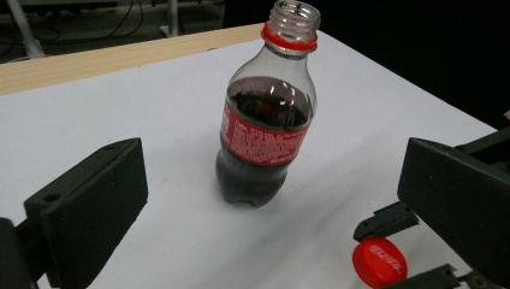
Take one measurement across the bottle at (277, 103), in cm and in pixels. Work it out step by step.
Real span ≈ 5.7 cm
Edge pixels: (226, 96), (314, 109)
Apparent span = √((314 − 226)² + (109 − 96)²) = 89 px
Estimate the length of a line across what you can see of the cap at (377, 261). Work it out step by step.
Real span ≈ 3.0 cm
Edge pixels: (355, 269), (400, 254)
Apparent span = √((400 − 355)² + (269 − 254)²) = 47 px
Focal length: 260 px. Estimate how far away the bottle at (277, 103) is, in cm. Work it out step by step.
Depth = focal length × real span ÷ apparent span = 260 × 5.7 ÷ 89 = 16.7 cm
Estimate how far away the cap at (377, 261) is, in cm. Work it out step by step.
Depth = focal length × real span ÷ apparent span = 260 × 3.0 ÷ 47 = 16.6 cm
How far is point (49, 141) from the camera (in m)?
0.236
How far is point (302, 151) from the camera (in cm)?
29.1
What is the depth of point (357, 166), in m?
0.291
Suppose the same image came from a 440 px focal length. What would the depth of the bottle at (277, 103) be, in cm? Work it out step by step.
Depth = focal length × real span ÷ apparent span = 440 × 5.7 ÷ 89 = 28.2 cm
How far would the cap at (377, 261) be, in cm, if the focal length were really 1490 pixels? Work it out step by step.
Depth = focal length × real span ÷ apparent span = 1490 × 3.0 ÷ 47 = 95.1 cm
